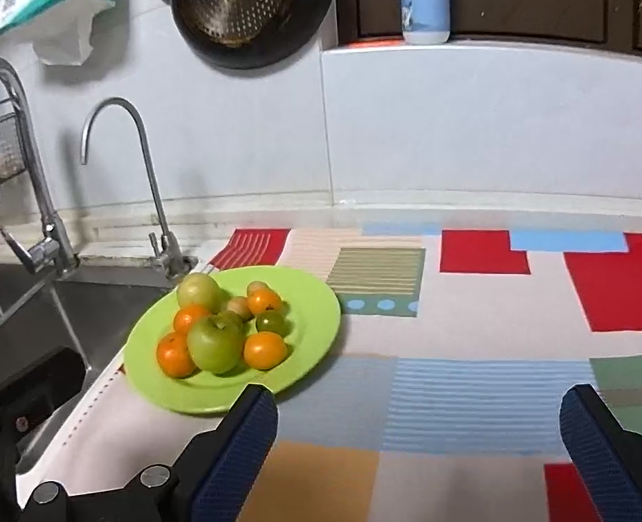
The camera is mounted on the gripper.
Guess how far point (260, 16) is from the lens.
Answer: 447 mm
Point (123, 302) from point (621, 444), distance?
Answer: 607 mm
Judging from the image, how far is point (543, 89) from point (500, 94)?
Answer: 54 mm
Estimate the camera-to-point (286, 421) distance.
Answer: 316 mm
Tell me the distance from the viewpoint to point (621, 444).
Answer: 69 mm
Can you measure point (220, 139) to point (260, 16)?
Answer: 194 mm
